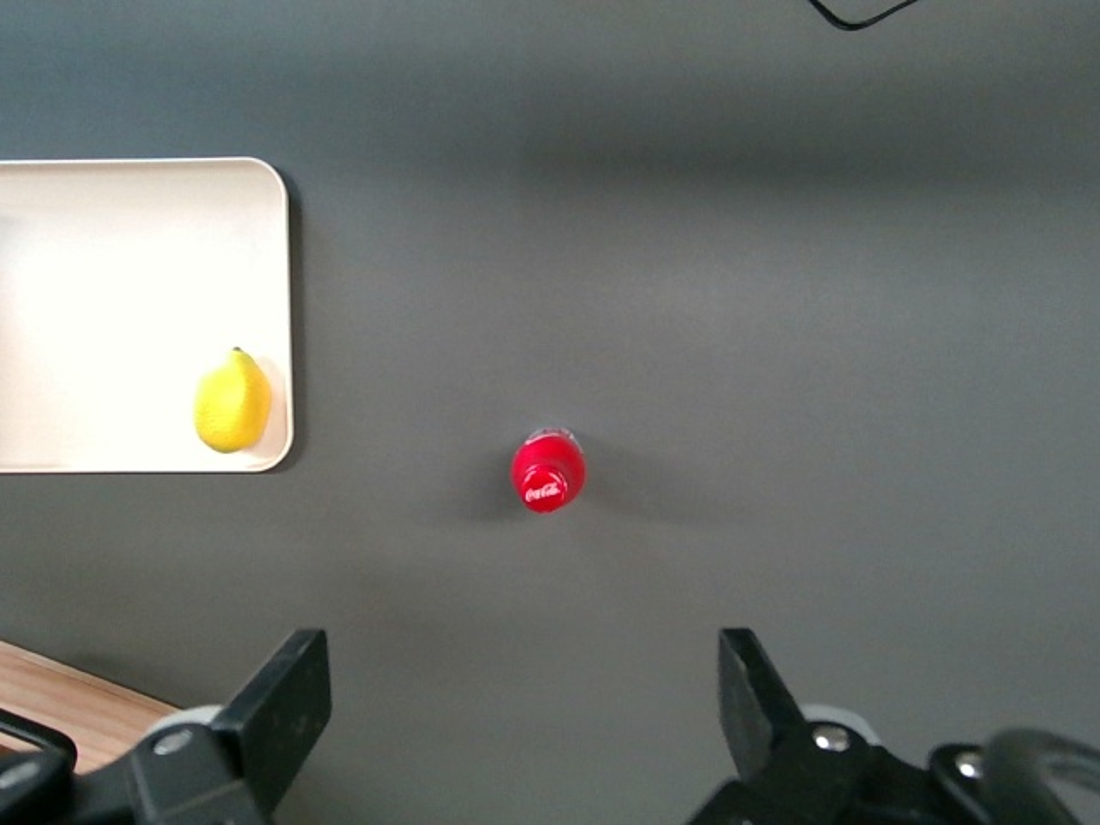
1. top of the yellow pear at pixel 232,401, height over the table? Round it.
About 5 centimetres
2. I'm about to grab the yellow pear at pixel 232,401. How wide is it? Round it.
About 7 centimetres
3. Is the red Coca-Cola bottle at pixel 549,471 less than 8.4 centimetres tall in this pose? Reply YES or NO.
NO
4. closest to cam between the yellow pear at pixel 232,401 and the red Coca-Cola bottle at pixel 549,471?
The red Coca-Cola bottle
